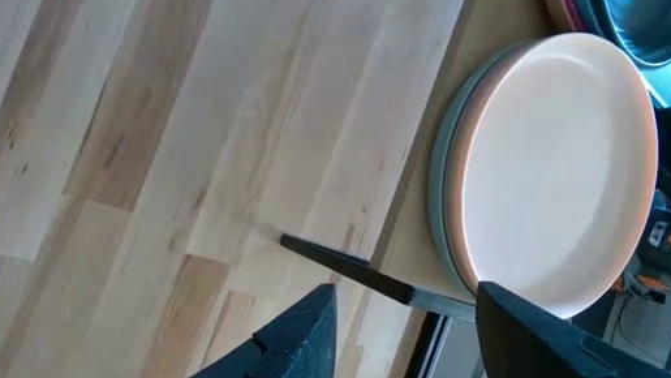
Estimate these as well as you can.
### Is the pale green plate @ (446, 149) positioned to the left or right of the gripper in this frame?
I'm going with right.

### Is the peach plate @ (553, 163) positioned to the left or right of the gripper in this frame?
I'm going with right.

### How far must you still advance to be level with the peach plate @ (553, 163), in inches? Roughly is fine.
Close to 8 in.

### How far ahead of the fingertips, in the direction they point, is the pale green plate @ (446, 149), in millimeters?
Approximately 144 mm.

